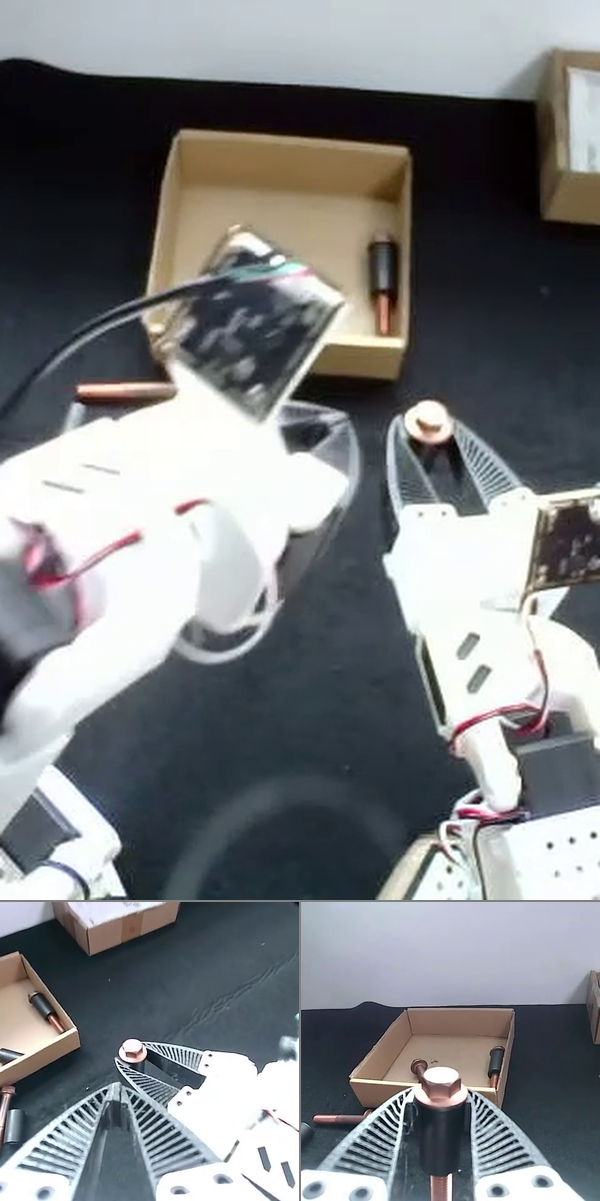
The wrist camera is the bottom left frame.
Question: Give me a length estimate for the loose sleeve at (13, 1125). Measure in centimetres. Roughly is fine. Digits only.
Answer: 4

Question: Camera-to-cardboard box at (67, 1042) range in centimetres? Roughly is fine. Digits only.
Answer: 35

Question: I need the actual distance from the loose sleeve at (13, 1125) to the cardboard box at (67, 1042), not the on-screen one. Measure in centimetres. Roughly is fine. Digits only.
Answer: 11

